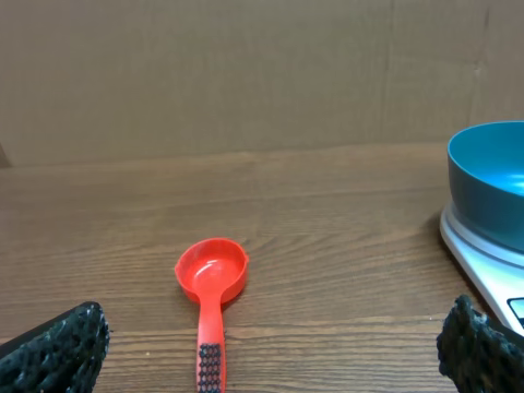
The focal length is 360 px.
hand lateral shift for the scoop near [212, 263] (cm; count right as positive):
-6.6
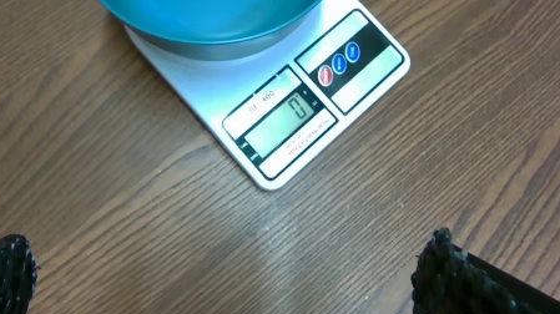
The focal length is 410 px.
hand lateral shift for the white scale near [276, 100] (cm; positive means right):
3.1
